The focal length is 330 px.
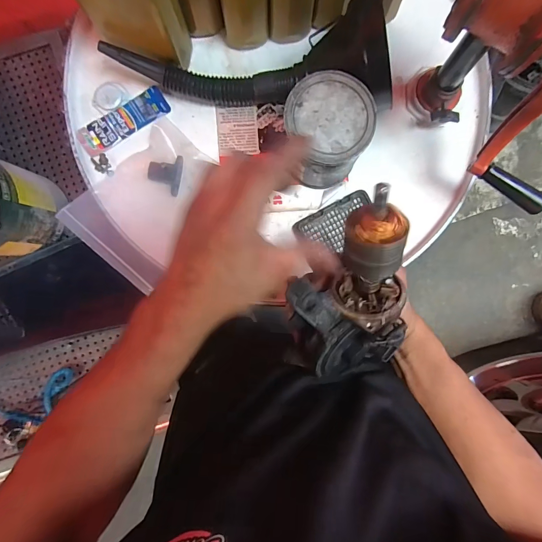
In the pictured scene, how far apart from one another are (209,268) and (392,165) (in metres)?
0.369

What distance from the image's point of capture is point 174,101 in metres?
0.481

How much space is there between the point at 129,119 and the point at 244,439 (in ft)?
1.450

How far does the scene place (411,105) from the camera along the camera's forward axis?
1.551ft

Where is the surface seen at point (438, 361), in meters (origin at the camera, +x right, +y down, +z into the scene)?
(0.162, 0.088, 0.306)

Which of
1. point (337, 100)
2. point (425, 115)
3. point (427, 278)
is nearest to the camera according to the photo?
point (337, 100)

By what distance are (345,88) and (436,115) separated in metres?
0.152

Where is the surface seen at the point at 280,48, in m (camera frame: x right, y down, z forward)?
(0.015, -0.317, 0.482)

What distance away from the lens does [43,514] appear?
0.728ft

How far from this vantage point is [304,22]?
0.453 metres

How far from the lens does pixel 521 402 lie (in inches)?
38.95

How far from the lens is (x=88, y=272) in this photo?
2.278ft

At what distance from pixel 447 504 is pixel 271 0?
0.567 m

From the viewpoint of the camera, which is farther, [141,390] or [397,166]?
[397,166]

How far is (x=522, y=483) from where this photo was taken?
262 millimetres

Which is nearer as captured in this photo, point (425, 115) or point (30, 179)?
point (425, 115)

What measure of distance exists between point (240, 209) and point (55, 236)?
62.3 centimetres

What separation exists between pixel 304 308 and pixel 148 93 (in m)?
0.396

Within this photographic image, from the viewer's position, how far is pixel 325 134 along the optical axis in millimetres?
375

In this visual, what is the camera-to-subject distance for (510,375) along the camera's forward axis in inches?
43.89

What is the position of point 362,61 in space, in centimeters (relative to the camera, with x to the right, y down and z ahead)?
(10.4, -23.5, 37.4)

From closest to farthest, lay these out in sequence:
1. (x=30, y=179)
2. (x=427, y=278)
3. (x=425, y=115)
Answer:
(x=425, y=115)
(x=30, y=179)
(x=427, y=278)

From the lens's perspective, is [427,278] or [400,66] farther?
[427,278]
